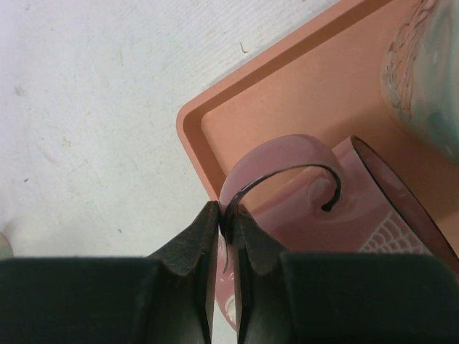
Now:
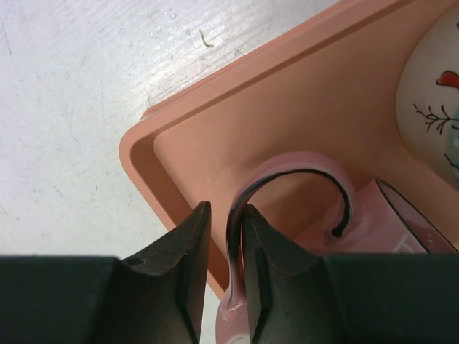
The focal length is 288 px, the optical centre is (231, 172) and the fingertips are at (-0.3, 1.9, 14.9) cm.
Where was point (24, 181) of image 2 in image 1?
[115, 157]
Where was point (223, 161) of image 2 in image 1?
[250, 134]
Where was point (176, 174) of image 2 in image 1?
[216, 147]
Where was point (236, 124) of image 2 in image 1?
[259, 103]
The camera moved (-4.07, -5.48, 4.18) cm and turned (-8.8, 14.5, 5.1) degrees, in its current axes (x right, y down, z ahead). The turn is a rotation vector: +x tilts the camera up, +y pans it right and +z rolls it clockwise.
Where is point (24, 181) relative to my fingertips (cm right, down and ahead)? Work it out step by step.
Match in image 1: (115, 157)
Lens distortion: small
Corrected for the turn = (115, 157) rotated by (8.8, -14.5, -5.1) degrees = (12, 122)
Parallax in y = 122 - 181 = -59 px
Pixels from centre = 122 - 172 = -50 px
Depth = (focal length * move down - pixels from centre * move ahead) / parallax = (288 * (-5.48) - (-50) * 4.18) / (-59) = (-1578.24 - (-209)) / (-59) = -1369.24 / (-59) = 23.2 cm
Right of the camera ≈ -16.9 cm
Down from the camera ≈ 0.7 cm
From the fingertips = (right, down, depth) - fingertips = (-16.9, 0.7, 23.2) - (-0.3, 1.9, 14.9) = (-16.6, -1.2, 8.3) cm
Between the fingers? no
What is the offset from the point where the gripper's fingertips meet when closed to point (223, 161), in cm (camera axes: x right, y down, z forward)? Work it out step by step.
Match in image 1: (250, 134)
Lens distortion: small
Corrected for the turn = (250, 134) rotated by (8.8, -14.5, -5.1) degrees = (170, 88)
Parallax in y = 88 - 161 = -73 px
Pixels from centre = 88 - 172 = -84 px
Depth = (focal length * move down - pixels from centre * move ahead) / parallax = (288 * (-5.48) - (-84) * 4.18) / (-73) = (-1578.24 - (-351.12)) / (-73) = -1227.12 / (-73) = 16.8 cm
Right of the camera = (x - centre x) * depth / focal length = (223 - 231) * 16.8 / 288 = -0.5 cm
Down from the camera = (y - centre y) * depth / focal length = (161 - 172) * 16.8 / 288 = -0.6 cm
From the fingertips = (right, down, depth) - fingertips = (-0.5, -0.6, 16.8) - (-0.3, 1.9, 14.9) = (-0.2, -2.5, 1.9) cm
Between the fingers? no
